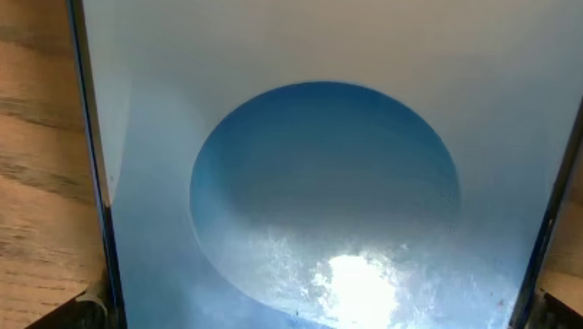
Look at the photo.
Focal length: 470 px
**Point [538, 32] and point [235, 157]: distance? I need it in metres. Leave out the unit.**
0.046

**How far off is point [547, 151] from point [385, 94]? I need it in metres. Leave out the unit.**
0.026

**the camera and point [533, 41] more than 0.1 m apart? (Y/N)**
N.

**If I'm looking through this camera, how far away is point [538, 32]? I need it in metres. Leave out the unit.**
0.059

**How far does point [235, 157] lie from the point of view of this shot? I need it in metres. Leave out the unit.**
0.072

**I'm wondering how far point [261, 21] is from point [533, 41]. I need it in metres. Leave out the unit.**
0.036

